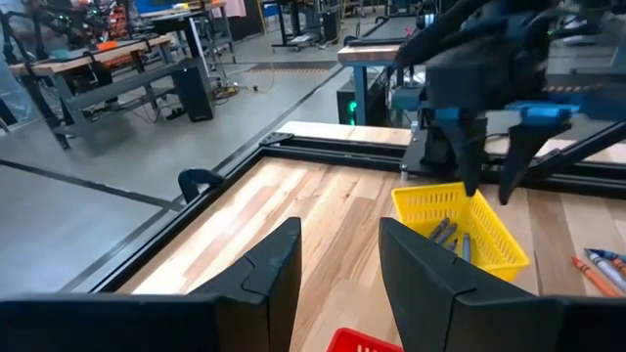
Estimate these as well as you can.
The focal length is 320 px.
pointing at the blue crayon near <607, 254>: required horizontal and vertical move
=> 339 millimeters right and 158 millimeters down
How far does the hand have to reach forward to get level with the yellow basket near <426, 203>?
=> approx. 317 millimeters
State whether the yellow basket appears left or right of the gripper.
=> right
the depth at the blue crayon near <607, 254>?
=> approx. 374 millimeters
